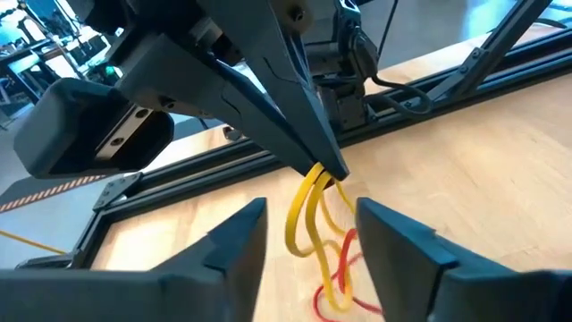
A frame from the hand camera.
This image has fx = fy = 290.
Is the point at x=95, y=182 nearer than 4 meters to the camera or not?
Yes.
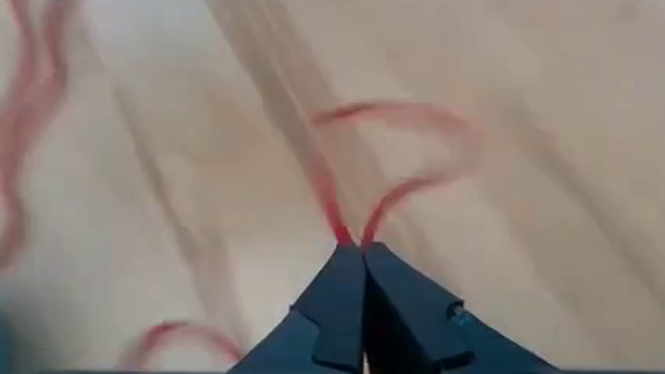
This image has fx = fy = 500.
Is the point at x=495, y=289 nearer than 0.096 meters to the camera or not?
No.
